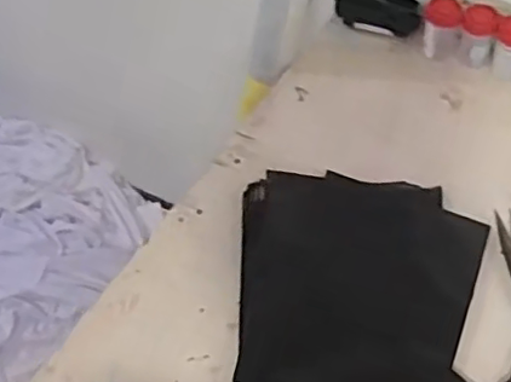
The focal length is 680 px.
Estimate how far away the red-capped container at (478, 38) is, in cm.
83.4
